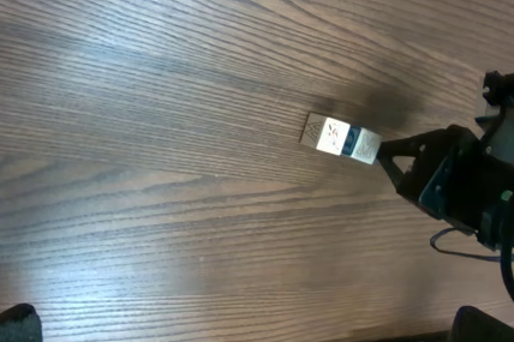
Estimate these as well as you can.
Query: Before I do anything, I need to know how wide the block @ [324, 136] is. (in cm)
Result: 3.8 centimeters
